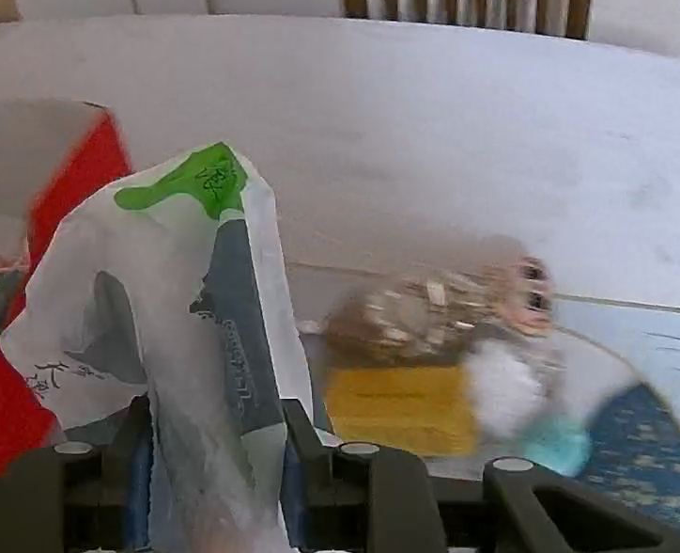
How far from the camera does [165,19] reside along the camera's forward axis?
0.657 meters

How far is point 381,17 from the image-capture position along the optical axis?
1178mm

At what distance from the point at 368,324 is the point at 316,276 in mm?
97

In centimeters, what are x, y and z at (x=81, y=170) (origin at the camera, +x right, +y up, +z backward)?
(-13.9, 5.7, -36.0)

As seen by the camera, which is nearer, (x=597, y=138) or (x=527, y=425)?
(x=527, y=425)

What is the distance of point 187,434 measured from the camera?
0.409 ft

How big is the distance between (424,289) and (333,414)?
0.075 meters

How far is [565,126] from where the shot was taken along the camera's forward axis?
50.7 centimetres

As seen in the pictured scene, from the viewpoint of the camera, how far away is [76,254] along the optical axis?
13.6 cm

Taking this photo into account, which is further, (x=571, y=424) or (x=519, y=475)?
(x=571, y=424)

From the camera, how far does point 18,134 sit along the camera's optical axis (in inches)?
16.15

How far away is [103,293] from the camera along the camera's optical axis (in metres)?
0.135

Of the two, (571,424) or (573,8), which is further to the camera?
(573,8)

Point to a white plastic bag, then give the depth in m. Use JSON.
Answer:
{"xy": [166, 279], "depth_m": 0.128}

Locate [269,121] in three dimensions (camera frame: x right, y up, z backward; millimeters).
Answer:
(-53, 119, -532)

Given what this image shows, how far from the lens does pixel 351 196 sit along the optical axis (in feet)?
1.553

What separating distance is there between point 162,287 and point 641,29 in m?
1.322

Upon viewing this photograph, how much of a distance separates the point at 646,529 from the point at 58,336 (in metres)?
0.119
